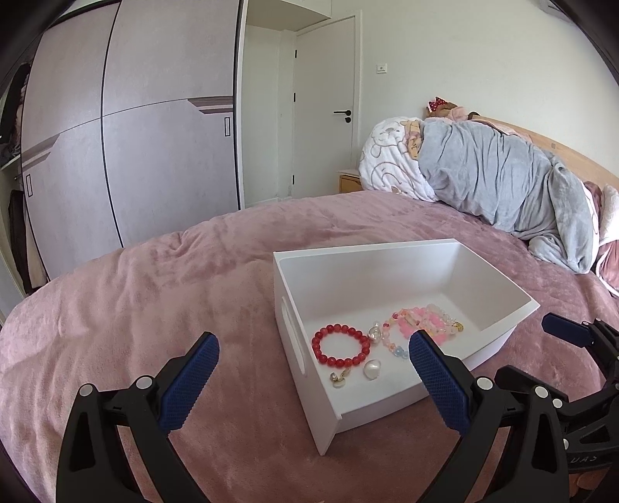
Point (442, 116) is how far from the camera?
1.058 meters
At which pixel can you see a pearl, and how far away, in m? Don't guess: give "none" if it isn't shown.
(371, 364), 0.242 meters
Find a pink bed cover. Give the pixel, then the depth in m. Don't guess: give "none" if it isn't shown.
(135, 301), 0.282 meters
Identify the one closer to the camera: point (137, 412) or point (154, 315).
point (137, 412)
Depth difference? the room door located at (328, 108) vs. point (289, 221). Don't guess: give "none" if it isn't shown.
1.301 meters
